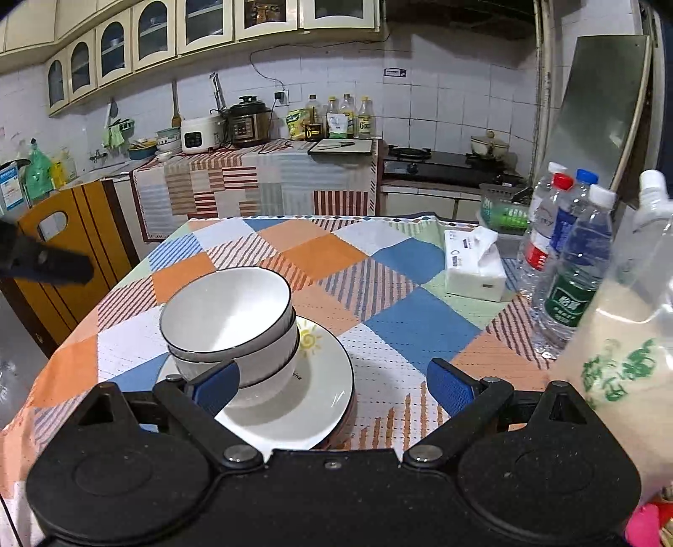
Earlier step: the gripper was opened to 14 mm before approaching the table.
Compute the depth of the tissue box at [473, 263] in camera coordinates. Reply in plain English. The camera is 43.5 cm from the tissue box at [473, 263].
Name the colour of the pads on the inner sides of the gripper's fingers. Blue
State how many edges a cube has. A cube has 12 edges.
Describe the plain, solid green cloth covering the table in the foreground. The cloth isn't plain green; it has a multicoloured patchwork pattern of diamonds and stripes.
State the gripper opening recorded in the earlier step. 14 mm
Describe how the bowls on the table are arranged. Stacked inside one another
